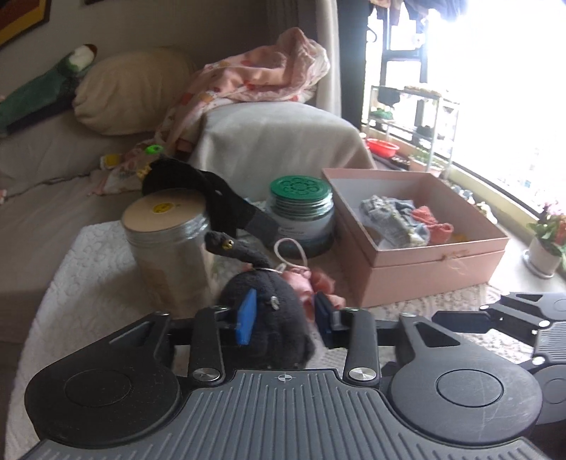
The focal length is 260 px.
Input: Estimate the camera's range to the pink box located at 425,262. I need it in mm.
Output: The depth is 220 millimeters.
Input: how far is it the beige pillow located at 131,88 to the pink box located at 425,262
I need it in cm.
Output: The distance is about 92.7 centimeters.
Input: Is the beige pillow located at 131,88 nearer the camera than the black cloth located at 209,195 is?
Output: no
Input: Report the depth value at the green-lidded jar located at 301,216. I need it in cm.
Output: It's 25.7 centimeters away.
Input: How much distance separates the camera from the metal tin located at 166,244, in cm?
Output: I'd say 17.6 centimeters.
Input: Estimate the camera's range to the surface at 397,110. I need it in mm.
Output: Estimated at 2179 millimeters.
